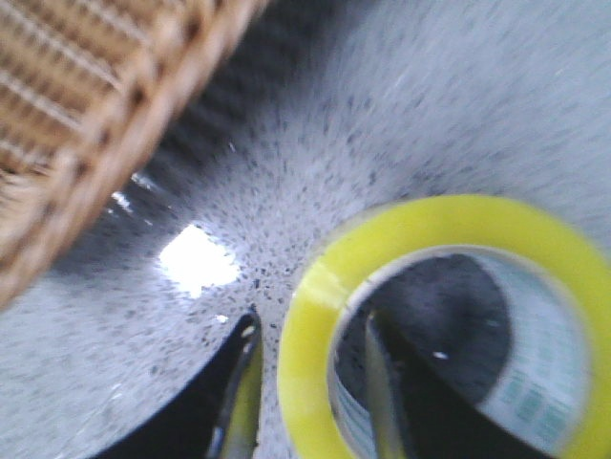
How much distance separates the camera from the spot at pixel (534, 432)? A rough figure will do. about 15 cm
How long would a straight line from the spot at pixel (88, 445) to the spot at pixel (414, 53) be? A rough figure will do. about 21 cm
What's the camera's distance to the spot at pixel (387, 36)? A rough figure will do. about 18 cm
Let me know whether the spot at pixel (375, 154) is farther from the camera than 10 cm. yes
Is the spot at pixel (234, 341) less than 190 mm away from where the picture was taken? yes
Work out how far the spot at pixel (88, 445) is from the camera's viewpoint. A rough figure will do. about 19 cm
